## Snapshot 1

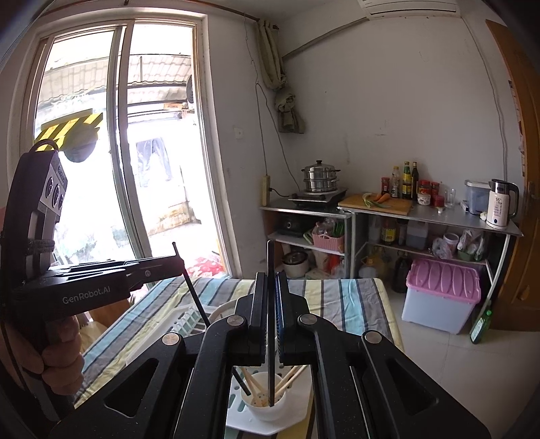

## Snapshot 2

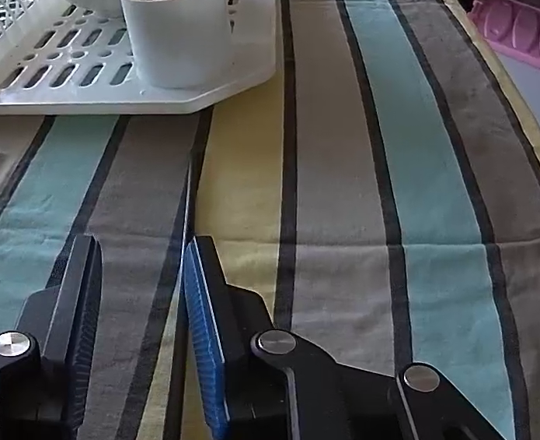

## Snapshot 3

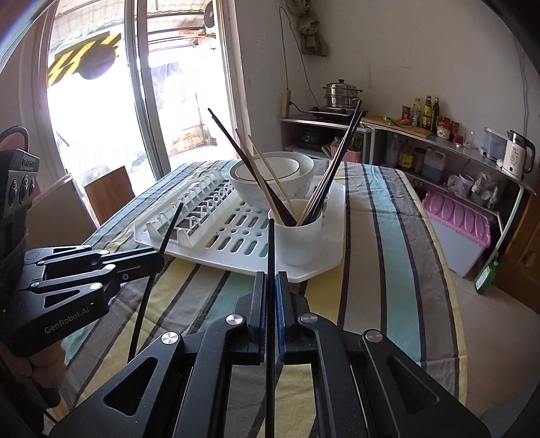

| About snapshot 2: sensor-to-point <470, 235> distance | 0.23 m |
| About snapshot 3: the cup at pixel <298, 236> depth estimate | 0.23 m |
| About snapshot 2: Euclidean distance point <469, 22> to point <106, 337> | 0.38 m |
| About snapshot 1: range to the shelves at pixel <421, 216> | 0.89 m |
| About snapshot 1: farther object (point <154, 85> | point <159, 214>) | point <159, 214> |
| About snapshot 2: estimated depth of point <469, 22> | 0.38 m |
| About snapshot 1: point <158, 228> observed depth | 3.05 m |
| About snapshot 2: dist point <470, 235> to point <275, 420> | 0.18 m |
